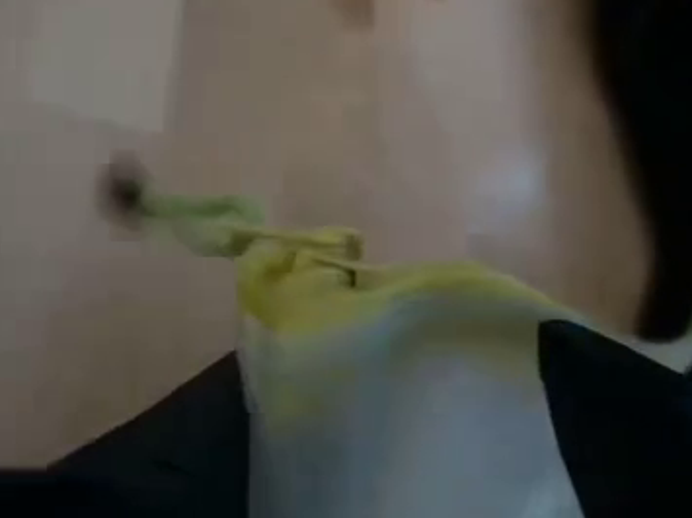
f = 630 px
The spot at pixel <443, 0> has a depth from the camera of 30.8 cm.
The spot at pixel <505, 139> has a depth from the camera of 29.8 cm.
In this image, the depth of the spot at pixel <162, 4> is roughly 22.2 cm.
Along the camera's viewing axis, the spot at pixel <260, 76> is 23.4 cm out.
Along the camera's viewing axis, the spot at pixel <544, 450> is 23.2 cm out.
In the real scene, the spot at pixel <443, 0> and the spot at pixel <182, 106> are separated by 16.0 cm, point to point.
